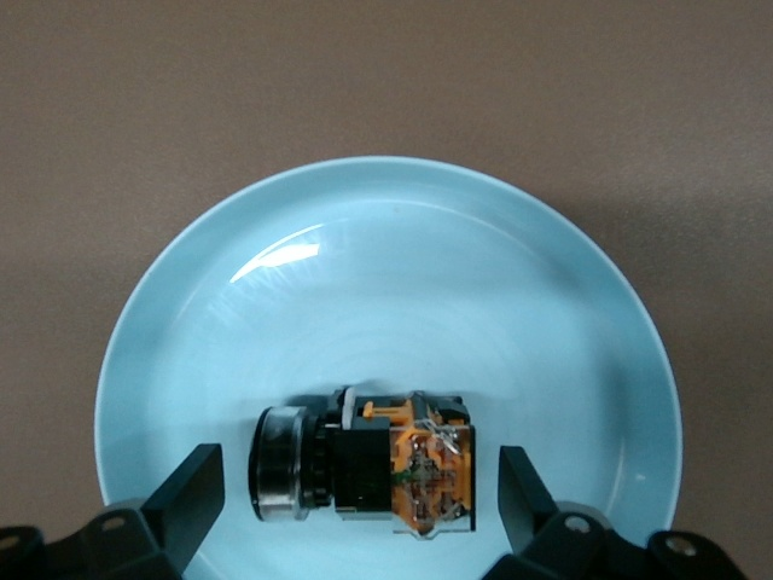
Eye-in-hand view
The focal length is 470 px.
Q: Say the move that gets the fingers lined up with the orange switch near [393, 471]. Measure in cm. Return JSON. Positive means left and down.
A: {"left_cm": -1.1, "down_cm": -1.3}
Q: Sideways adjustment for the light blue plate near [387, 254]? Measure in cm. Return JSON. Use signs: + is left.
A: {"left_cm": -0.9}
